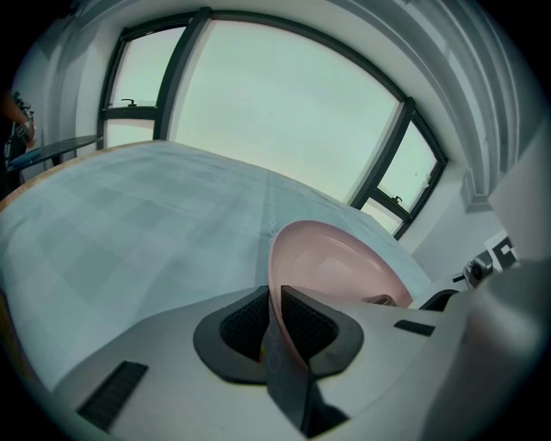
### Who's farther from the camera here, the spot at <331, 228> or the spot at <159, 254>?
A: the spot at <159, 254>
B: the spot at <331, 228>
B

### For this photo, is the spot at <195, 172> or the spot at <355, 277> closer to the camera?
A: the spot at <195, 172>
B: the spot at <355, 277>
B

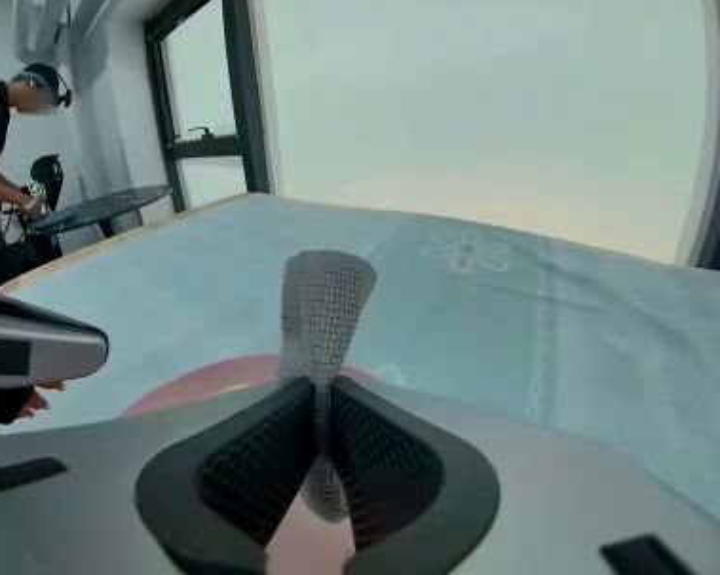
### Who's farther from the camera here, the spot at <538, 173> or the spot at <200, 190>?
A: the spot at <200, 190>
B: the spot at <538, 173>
A

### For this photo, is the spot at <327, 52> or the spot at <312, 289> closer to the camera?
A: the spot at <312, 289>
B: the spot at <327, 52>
A

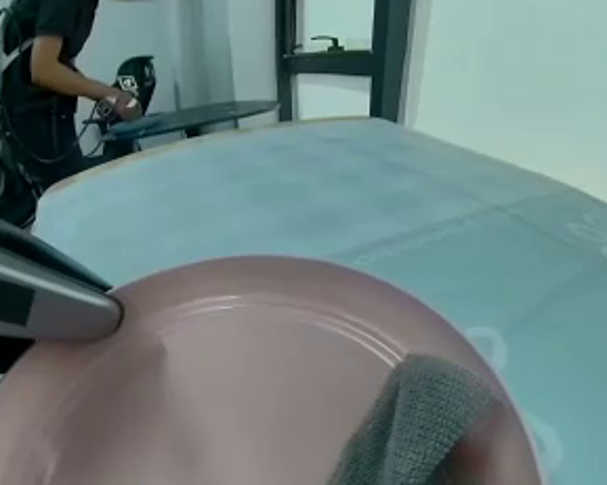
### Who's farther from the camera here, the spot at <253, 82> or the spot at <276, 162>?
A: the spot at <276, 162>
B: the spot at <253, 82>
B

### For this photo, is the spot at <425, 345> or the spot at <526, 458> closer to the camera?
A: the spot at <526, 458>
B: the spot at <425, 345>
A

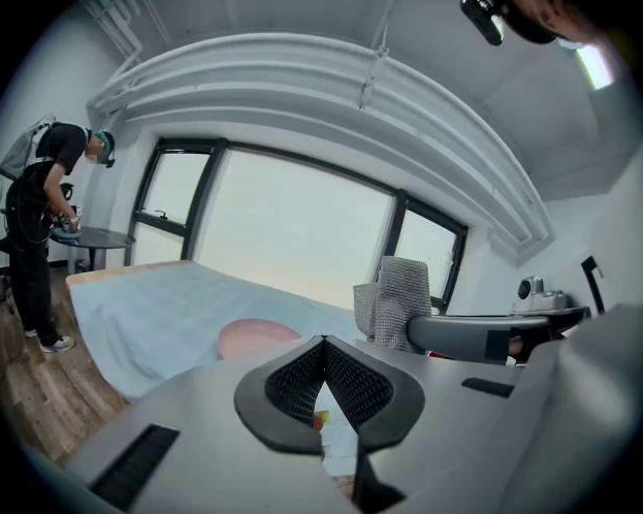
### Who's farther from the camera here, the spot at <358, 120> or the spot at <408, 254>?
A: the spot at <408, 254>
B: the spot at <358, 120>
A

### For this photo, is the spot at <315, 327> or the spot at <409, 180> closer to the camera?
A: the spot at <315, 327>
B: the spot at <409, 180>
A

